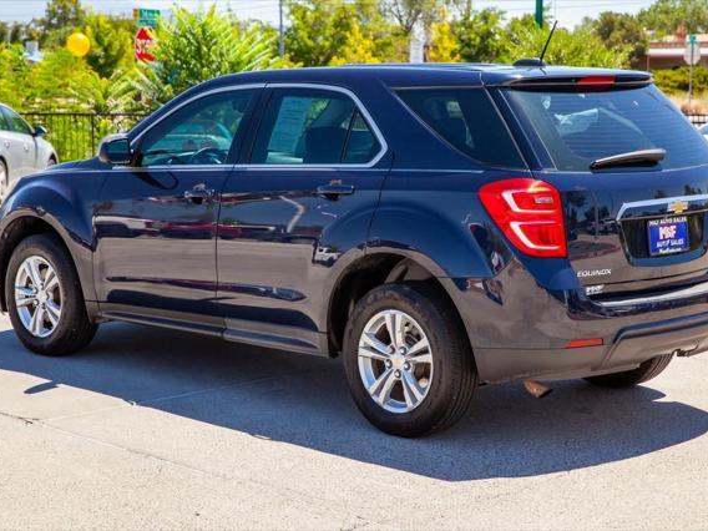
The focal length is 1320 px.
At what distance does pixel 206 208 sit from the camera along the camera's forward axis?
733 centimetres

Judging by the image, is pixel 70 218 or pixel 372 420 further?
pixel 70 218

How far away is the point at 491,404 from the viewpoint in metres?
7.18

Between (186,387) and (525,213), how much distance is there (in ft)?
8.52

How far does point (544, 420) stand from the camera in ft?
22.4

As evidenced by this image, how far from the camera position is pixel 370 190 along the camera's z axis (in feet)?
21.3

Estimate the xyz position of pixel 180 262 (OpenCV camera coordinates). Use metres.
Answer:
(-0.98, -0.02, 7.49)

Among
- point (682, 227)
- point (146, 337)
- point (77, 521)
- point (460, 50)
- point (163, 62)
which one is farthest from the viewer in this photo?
point (460, 50)

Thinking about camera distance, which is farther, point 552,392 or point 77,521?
point 552,392

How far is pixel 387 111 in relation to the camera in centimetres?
661

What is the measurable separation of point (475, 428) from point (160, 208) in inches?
89.0

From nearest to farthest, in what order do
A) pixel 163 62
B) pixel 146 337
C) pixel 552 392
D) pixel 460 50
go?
pixel 552 392 → pixel 146 337 → pixel 163 62 → pixel 460 50

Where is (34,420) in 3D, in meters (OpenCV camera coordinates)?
(-1.64, 0.80, 6.82)

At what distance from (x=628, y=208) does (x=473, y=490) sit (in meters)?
1.52

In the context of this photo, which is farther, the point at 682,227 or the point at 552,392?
the point at 552,392

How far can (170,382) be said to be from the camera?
7.76 meters

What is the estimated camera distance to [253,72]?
24.6 ft

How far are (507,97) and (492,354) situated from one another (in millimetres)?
1206

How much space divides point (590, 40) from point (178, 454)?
23053 mm

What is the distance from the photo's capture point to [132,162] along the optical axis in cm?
786

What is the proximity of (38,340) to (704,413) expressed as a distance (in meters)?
4.11

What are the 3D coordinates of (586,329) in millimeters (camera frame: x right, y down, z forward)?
(1042, 288, 5924)

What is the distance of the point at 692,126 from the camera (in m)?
6.79
